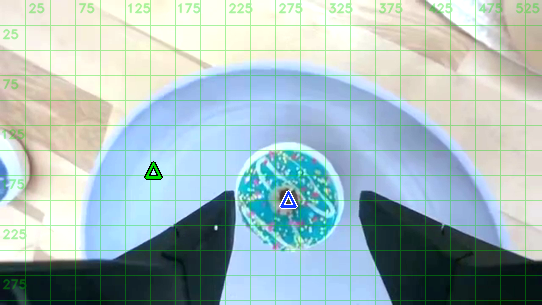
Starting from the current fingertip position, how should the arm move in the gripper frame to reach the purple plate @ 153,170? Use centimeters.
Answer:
Left: 6.9 cm / up: 0.1 cm / forward: 3.0 cm.
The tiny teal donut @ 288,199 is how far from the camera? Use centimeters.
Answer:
11.2 cm.
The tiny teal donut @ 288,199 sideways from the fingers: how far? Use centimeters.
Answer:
Left: 0.4 cm.
